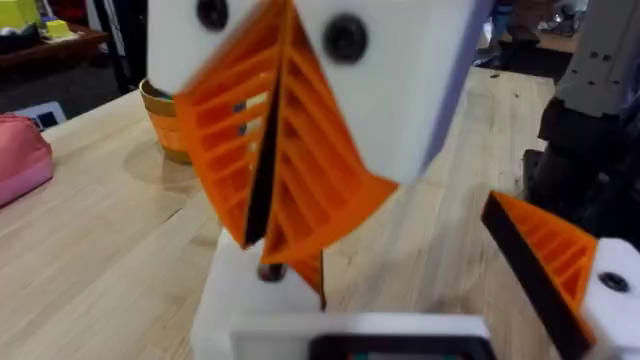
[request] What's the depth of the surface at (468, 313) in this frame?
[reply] About 331 millimetres.
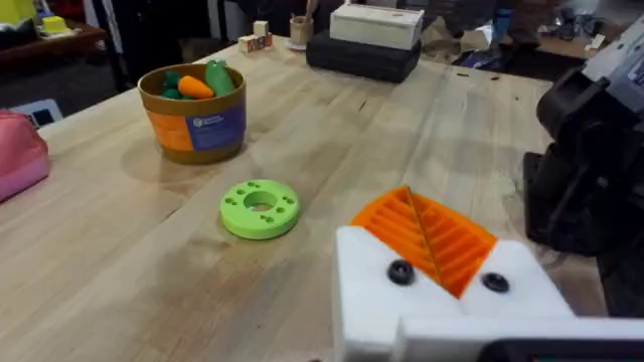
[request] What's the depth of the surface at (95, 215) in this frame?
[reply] About 419 millimetres.
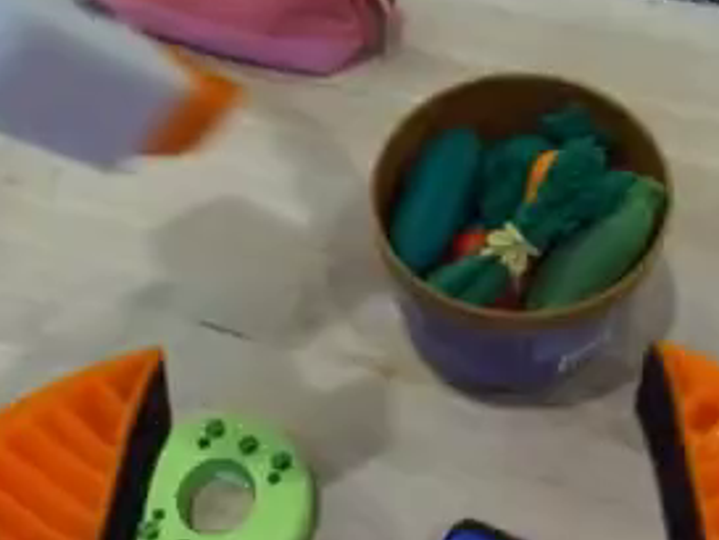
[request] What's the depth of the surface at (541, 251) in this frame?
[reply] About 449 millimetres.
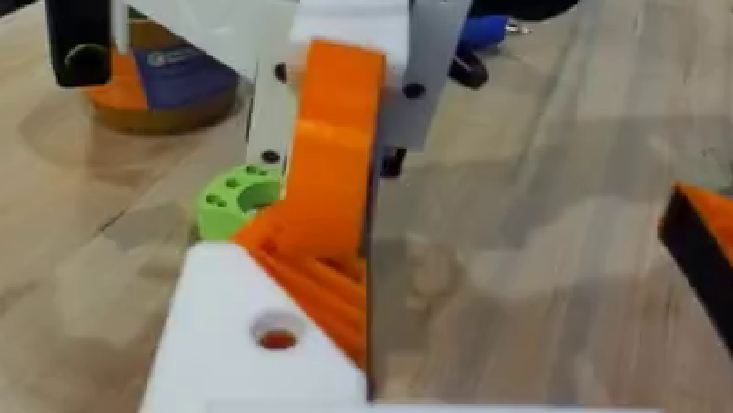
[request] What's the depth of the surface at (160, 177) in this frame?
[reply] About 469 millimetres.
